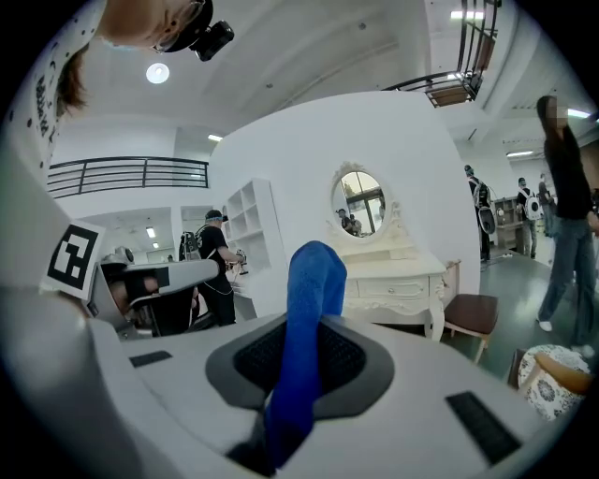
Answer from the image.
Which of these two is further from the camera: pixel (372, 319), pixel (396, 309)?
pixel (372, 319)
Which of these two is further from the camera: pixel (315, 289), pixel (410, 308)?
pixel (410, 308)
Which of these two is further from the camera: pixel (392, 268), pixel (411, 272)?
pixel (392, 268)
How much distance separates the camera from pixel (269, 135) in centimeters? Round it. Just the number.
160
